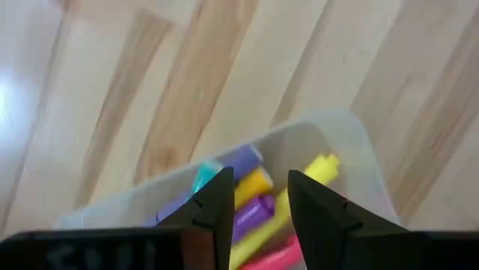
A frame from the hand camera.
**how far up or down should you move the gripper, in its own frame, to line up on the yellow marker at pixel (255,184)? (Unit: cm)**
The gripper should go 3.5 cm down.

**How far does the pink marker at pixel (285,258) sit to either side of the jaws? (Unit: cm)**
That's 2.2 cm right.

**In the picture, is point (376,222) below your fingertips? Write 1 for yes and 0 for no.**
1.

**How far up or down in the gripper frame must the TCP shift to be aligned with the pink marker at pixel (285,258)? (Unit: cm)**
You'd move 8.7 cm down.

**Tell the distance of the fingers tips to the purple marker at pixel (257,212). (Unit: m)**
0.067 m away.

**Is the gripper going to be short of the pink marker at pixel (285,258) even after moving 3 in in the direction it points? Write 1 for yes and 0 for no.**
0

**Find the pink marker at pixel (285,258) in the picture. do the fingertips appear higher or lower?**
In the picture, the fingertips appear higher than the pink marker at pixel (285,258).

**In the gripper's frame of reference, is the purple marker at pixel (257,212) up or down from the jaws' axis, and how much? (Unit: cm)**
Shift 5.1 cm down.

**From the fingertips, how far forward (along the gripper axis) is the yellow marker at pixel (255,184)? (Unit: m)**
That'd be 0.054 m.

